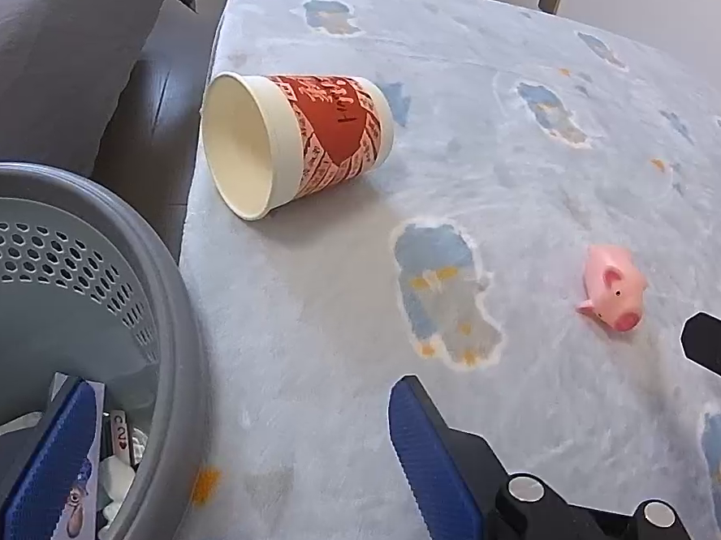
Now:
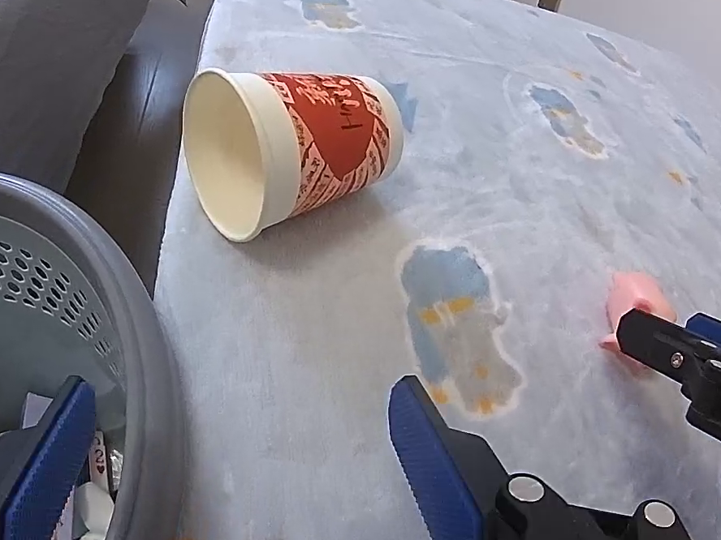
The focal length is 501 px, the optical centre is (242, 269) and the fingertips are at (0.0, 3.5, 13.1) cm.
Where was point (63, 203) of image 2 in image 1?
[97, 188]
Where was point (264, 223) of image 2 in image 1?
[272, 204]
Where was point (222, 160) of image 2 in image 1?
[236, 151]
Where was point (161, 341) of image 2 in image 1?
[187, 306]
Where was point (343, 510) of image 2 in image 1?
[345, 443]
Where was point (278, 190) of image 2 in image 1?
[284, 175]
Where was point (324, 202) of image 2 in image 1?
[325, 185]
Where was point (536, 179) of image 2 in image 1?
[520, 168]
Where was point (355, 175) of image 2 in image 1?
[351, 162]
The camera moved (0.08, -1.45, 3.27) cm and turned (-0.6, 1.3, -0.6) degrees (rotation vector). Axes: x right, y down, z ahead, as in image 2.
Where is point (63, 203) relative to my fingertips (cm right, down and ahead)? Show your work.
Same point in image 1: (97, 188)
Lens distortion: too large to triangulate
Depth ≈ 20.4 cm
Right of the camera ≈ -7.7 cm
Down from the camera ≈ -2.9 cm
From the fingertips = (right, down, depth) - fingertips = (-7.7, -2.9, 20.4) - (0.0, 3.5, 13.1) = (-7.7, -6.4, 7.3) cm
Between the fingers? no
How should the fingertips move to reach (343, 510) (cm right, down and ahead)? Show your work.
Same point in image 1: (345, 443)
Lens distortion: too large to triangulate
Depth ≈ 15.0 cm
Right of the camera ≈ 3.4 cm
Down from the camera ≈ 8.0 cm
From the fingertips = (right, down, depth) - fingertips = (3.4, 8.0, 15.0) - (0.0, 3.5, 13.1) = (3.4, 4.5, 1.9) cm
Between the fingers? no
